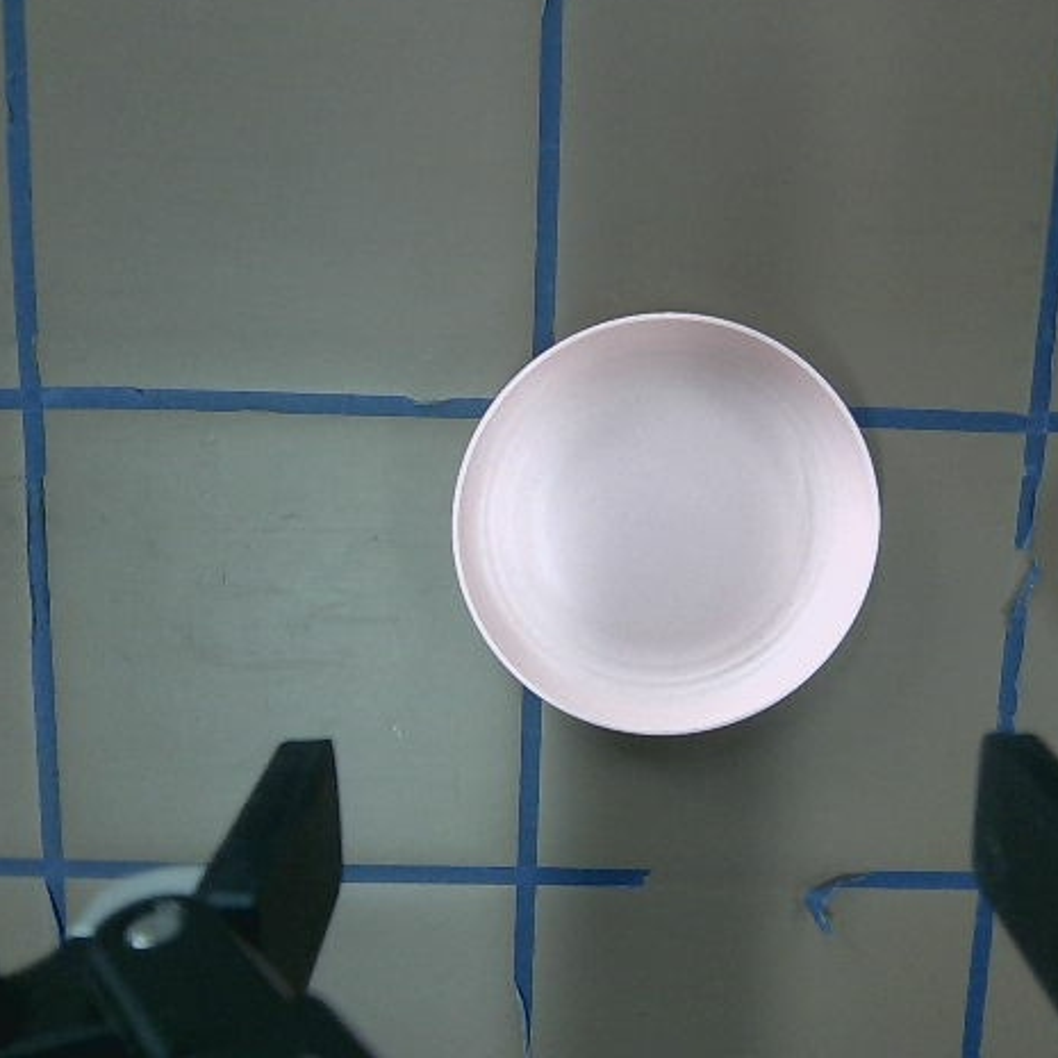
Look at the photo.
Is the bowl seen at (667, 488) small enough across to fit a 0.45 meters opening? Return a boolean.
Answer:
true
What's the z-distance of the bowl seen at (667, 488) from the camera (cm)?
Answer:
50.9 centimeters
